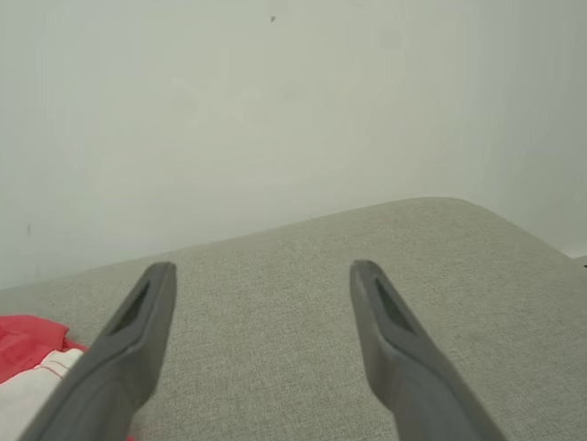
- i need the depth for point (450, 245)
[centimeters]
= 39.4
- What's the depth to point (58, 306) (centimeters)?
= 36.8
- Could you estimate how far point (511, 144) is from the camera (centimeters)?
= 66.6
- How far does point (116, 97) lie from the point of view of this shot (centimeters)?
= 52.4
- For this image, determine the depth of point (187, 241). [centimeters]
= 61.7
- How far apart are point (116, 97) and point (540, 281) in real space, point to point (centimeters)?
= 48.4
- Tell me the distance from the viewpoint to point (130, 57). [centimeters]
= 50.9
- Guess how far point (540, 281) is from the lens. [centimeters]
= 33.7
